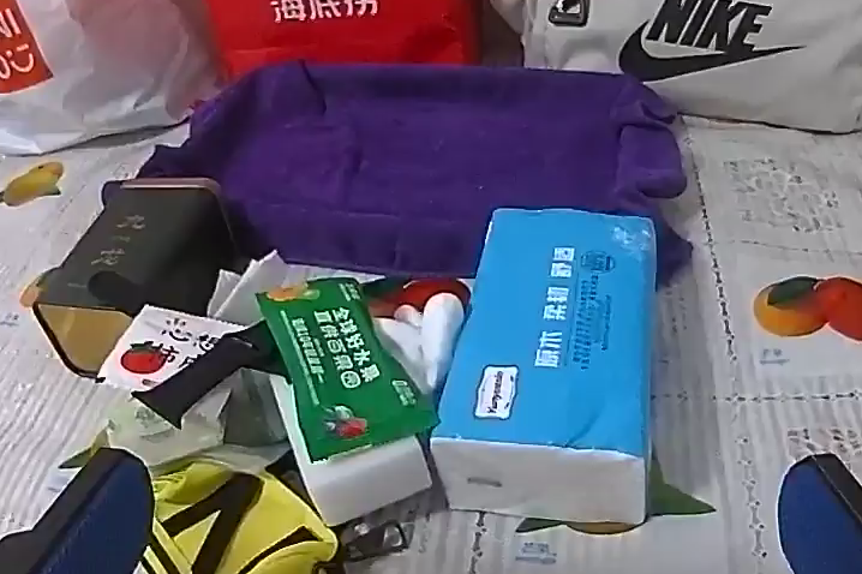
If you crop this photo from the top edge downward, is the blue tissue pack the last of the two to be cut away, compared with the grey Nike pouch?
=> yes
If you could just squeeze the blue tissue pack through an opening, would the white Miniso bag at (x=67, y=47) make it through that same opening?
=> no
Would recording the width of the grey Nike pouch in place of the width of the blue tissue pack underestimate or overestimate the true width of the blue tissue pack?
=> overestimate
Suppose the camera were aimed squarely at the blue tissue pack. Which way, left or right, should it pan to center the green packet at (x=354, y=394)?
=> left
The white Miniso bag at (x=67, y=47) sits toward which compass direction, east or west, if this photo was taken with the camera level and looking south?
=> east
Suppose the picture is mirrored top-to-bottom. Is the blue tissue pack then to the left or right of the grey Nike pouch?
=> left
